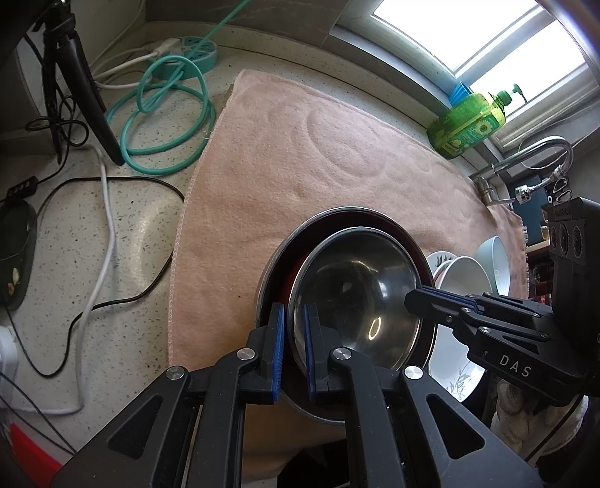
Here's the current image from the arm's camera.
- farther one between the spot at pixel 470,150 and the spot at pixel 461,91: the spot at pixel 470,150
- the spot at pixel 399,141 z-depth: 31 cm
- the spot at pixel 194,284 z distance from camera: 16 cm
